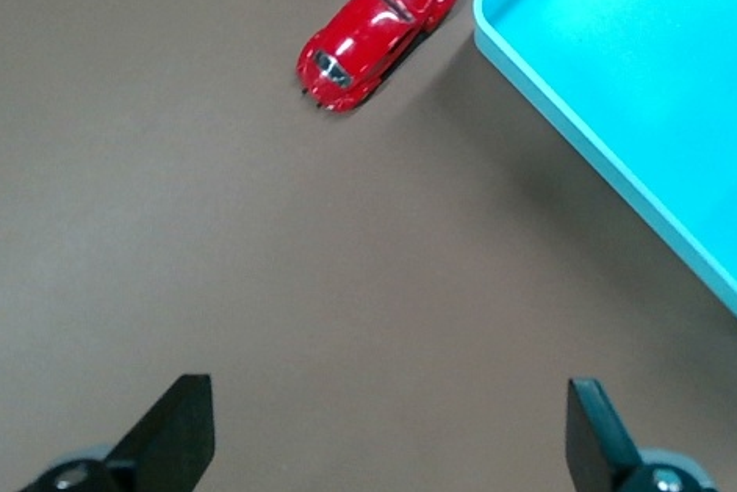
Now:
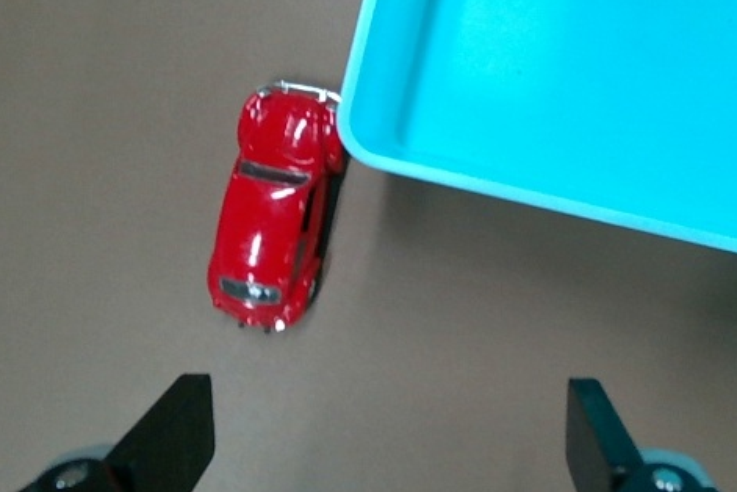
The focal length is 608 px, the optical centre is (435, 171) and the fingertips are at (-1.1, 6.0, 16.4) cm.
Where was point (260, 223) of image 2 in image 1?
[364, 30]
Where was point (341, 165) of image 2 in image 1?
[433, 28]
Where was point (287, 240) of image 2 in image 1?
[371, 53]
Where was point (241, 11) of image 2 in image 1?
out of view
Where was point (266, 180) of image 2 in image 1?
[387, 5]
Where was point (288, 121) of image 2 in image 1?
out of view
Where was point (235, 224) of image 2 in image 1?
[347, 20]
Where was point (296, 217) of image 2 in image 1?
[389, 41]
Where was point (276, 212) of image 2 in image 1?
[378, 29]
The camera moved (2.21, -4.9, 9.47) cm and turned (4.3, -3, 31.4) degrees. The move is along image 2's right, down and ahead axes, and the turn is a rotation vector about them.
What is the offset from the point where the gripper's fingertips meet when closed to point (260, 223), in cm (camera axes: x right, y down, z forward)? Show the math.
Same point in image 1: (364, 30)
Lens distortion: small
Without the rotation = (364, 30) rotated by (-4.3, 3, -31.4) degrees = (346, 124)
Shift in y = 124 − 223 = -99 px
Pixels from centre = 124 − 171 = -47 px
Depth = (focal length × move down − pixels from centre × move ahead) / shift = (608 × (-4.9) − (-47) × 9.47) / (-99) = (-2979.2 − (-445.09)) / (-99) = -2534.11 / (-99) = 25.6 cm
Right of the camera = (x − centre x) × depth / focal length = (260 − 435) × 25.6 / 608 = -7.4 cm
Down from the camera = (y − centre y) × depth / focal length = (223 − 171) × 25.6 / 608 = 2.2 cm
From the fingertips = (right, down, depth) − fingertips = (-7.4, 2.2, 25.6) − (-1.1, 6.0, 16.4) = (-6.3, -3.8, 9.2) cm
Between the fingers? no
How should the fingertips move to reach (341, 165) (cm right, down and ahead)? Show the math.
Same point in image 1: (433, 28)
Lens distortion: small
Without the rotation = (433, 28) rotated by (-4.3, 3, -31.4) degrees = (402, 87)
Shift in y = 87 − 165 = -78 px
Pixels from centre = 87 − 171 = -84 px
Depth = (focal length × move down − pixels from centre × move ahead) / shift = (608 × (-4.9) − (-84) × 9.47) / (-78) = (-2979.2 − (-795.48)) / (-78) = -2183.72 / (-78) = 28.0 cm
Right of the camera = (x − centre x) × depth / focal length = (341 − 435) × 28.0 / 608 = -4.3 cm
Down from the camera = (y − centre y) × depth / focal length = (165 − 171) × 28.0 / 608 = -0.3 cm
From the fingertips = (right, down, depth) − fingertips = (-4.3, -0.3, 28.0) − (-1.1, 6.0, 16.4) = (-3.2, -6.3, 11.6) cm
Between the fingers? no
